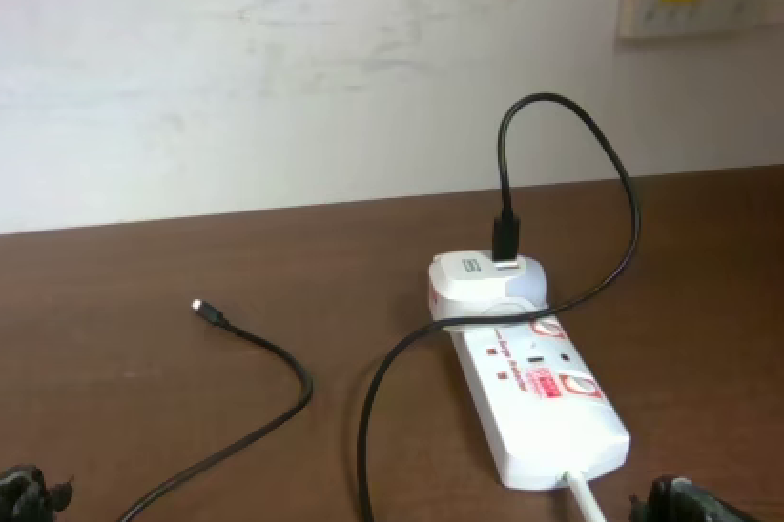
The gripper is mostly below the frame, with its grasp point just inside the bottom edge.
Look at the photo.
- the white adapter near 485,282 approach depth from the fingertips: 10 inches.
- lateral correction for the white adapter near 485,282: Right.
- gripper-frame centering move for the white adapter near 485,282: Right by 3 inches; down by 3 inches.
